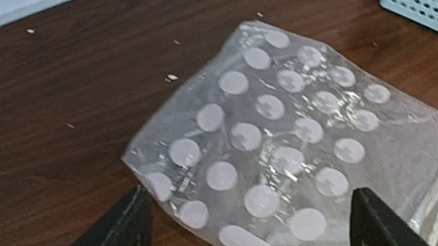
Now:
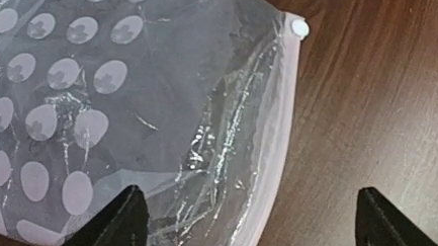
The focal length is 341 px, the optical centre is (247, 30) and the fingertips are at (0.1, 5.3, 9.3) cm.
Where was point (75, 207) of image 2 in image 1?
[303, 233]
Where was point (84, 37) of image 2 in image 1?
[328, 109]
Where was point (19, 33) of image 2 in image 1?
[269, 77]
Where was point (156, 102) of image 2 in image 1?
[381, 183]
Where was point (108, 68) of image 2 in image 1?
[348, 143]
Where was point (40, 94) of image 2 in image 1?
[289, 138]
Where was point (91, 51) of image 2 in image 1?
[334, 123]
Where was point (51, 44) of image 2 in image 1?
[298, 100]
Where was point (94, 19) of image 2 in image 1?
[337, 98]
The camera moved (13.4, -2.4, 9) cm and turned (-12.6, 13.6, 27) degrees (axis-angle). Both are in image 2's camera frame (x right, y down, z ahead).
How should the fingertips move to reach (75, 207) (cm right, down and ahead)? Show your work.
In image 1: (303, 233)
Lens distortion: too large to triangulate
Estimated depth ~ 15.8 cm
Right of the camera ~ -9.7 cm
Down from the camera ~ 9.9 cm
From the fingertips = (right, down, depth) - fingertips = (-9.7, 9.9, 15.8) - (0.1, 5.3, 9.3) = (-9.8, 4.6, 6.5) cm
Between the fingers? no
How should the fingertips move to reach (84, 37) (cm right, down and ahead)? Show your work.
In image 1: (328, 109)
Lens distortion: too large to triangulate
Estimated depth ~ 23.4 cm
Right of the camera ~ -12.1 cm
Down from the camera ~ 0.5 cm
From the fingertips = (right, down, depth) - fingertips = (-12.1, 0.5, 23.4) - (0.1, 5.3, 9.3) = (-12.2, -4.8, 14.1) cm
Between the fingers? no
